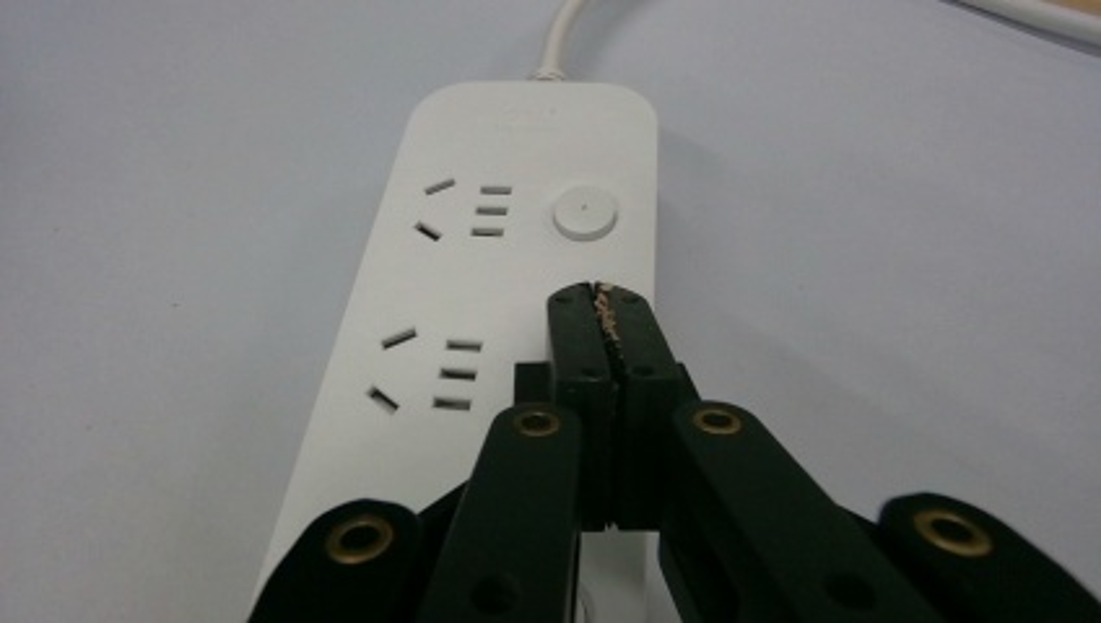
1. How far from the strip at (468, 273) is the round button at (585, 211), in m?
Taking depth into account, the round button and the strip are 0.030 metres apart.
2. the round button, width
(in m)
For the round button, the width is 0.014 metres.
3. For this image, determine the depth of the round button. (in m)
The estimated depth of the round button from the camera is 0.129 metres.
